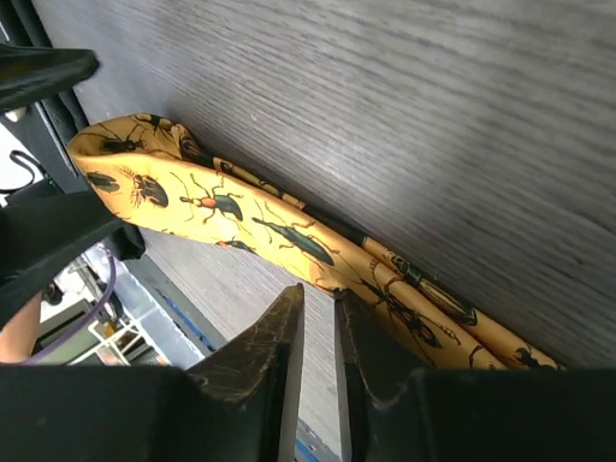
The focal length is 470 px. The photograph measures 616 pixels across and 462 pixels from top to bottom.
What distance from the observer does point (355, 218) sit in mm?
126

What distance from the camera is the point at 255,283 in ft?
0.740

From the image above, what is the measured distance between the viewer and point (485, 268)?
9.8 centimetres

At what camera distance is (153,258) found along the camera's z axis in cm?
40.7

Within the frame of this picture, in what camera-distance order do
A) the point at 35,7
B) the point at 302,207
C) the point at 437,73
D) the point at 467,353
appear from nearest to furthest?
the point at 437,73 < the point at 467,353 < the point at 302,207 < the point at 35,7

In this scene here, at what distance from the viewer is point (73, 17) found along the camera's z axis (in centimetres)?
21.9

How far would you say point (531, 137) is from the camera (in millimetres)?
74

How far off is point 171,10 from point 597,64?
123mm

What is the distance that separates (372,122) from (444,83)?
2.2 centimetres

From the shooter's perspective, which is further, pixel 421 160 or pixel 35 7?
pixel 35 7

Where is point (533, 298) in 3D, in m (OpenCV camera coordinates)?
(0.045, 0.014, 0.092)

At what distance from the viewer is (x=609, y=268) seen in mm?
75

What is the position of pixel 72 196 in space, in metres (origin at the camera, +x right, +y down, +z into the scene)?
(-0.113, -0.016, 0.230)

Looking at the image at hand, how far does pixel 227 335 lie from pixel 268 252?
20.5 centimetres

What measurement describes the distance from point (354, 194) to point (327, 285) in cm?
3.4

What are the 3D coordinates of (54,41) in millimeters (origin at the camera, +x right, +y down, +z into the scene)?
(-141, -106, 268)

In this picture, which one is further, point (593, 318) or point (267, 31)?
point (267, 31)

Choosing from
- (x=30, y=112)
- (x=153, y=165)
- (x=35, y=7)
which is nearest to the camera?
(x=153, y=165)

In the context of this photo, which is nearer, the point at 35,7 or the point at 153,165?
the point at 153,165

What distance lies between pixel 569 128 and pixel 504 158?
13mm

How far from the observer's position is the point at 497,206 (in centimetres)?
8.6

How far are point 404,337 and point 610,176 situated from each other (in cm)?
6.7

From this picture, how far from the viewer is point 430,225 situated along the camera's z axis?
0.104 metres
